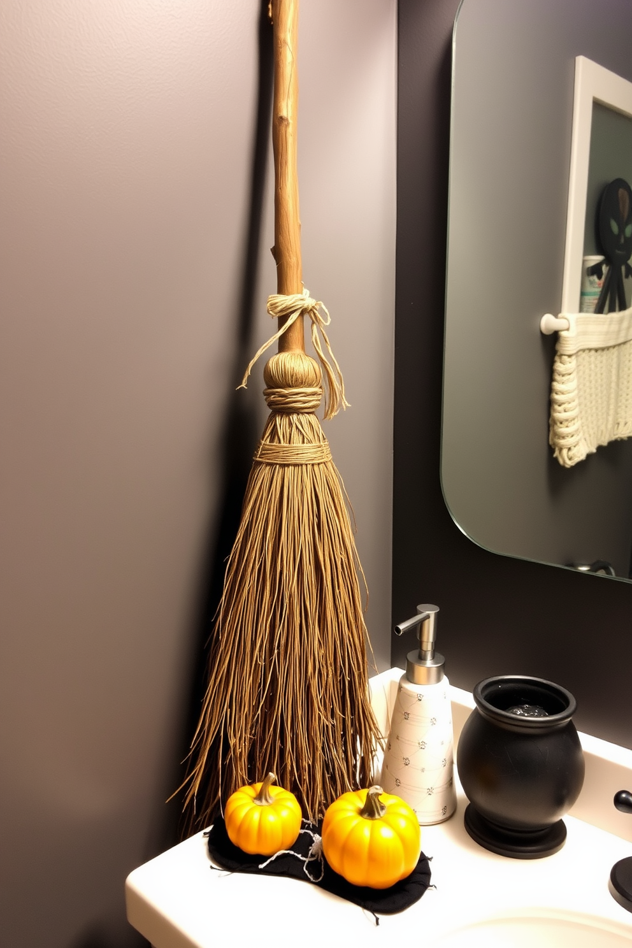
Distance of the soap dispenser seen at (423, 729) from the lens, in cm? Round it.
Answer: 88 cm
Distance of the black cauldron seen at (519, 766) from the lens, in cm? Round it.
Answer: 83 cm
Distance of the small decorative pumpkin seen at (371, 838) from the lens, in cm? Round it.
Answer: 77 cm
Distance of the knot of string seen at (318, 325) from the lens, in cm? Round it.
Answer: 88 cm
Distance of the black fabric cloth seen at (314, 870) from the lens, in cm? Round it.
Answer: 81 cm
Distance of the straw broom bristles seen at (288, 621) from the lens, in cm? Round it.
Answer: 86 cm
